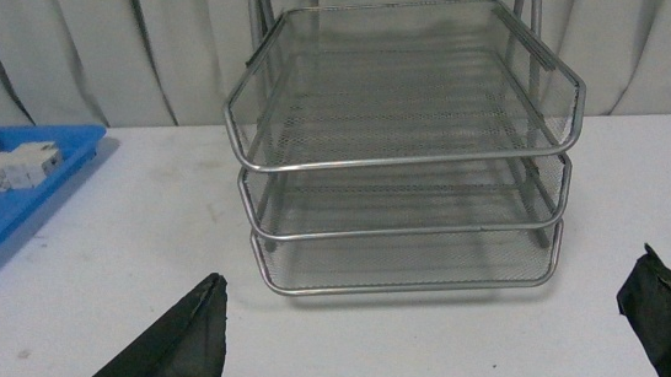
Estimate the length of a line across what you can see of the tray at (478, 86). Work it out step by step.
Physical size ≈ 25.6 cm
Edge pixels: (231, 93), (573, 73)
Apparent size = √((573 - 231)² + (93 - 73)²) = 343 px
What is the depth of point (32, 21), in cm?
63.5
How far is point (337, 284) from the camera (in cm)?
46.4
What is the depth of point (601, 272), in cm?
47.3
